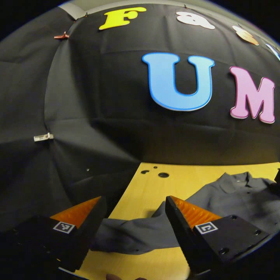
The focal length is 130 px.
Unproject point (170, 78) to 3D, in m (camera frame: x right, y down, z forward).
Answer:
(0.134, -0.300, 0.463)

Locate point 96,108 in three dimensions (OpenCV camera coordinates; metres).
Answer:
(-0.209, -0.175, 0.556)

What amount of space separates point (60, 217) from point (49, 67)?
27.56 inches

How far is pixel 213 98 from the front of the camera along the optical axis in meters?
0.467

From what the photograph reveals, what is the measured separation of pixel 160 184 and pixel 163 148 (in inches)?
8.72

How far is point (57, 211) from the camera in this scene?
1.259 ft

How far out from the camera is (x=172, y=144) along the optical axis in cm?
60.5

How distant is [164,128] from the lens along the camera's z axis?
1.863ft

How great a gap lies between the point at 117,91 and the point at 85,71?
219 mm

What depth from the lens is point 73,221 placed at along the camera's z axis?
0.230 feet

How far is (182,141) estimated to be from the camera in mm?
589

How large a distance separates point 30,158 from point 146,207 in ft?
1.580

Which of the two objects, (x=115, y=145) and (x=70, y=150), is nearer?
(x=70, y=150)

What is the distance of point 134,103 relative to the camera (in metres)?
0.531

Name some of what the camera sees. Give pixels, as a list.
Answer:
- dark grey soft fabric garment (237, 198)

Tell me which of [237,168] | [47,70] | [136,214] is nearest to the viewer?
[136,214]

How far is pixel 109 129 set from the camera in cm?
59.3

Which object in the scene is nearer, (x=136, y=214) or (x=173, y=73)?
(x=136, y=214)
